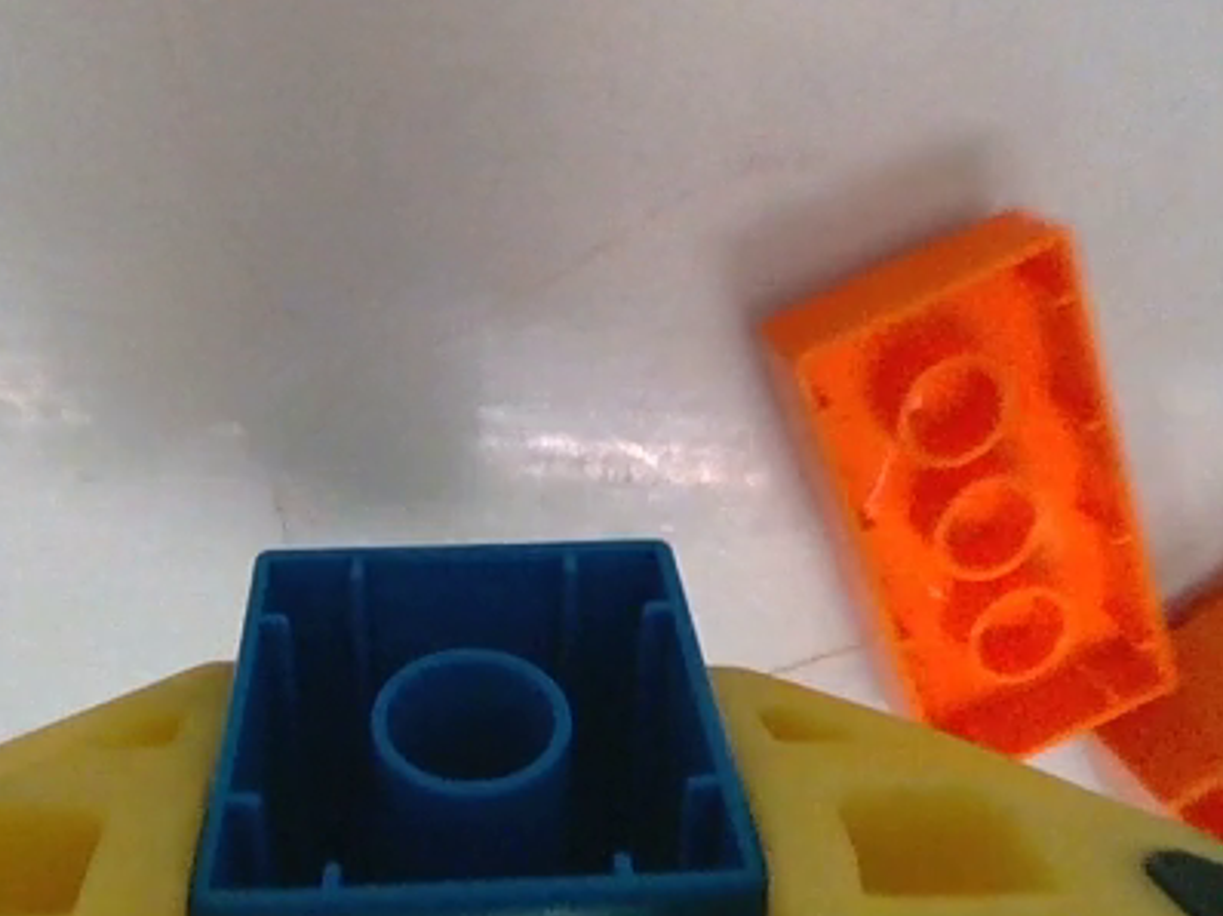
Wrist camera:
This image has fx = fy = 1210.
Input: How far does the blue lego at (477, 816) lie from the point of view of this shot?
A. 20.3 centimeters
B. 12.6 centimeters
C. 7.8 centimeters
Output: C
Input: Tell me the width of the long red-orange lego at (941, 376) in the real world.
A. 1.9 centimeters
B. 3.1 centimeters
Output: B
Input: From where this photo was taken, how far away is the long red-orange lego at (941, 376)?
A. 12.9 centimeters
B. 7.8 centimeters
C. 4.7 centimeters
Output: A
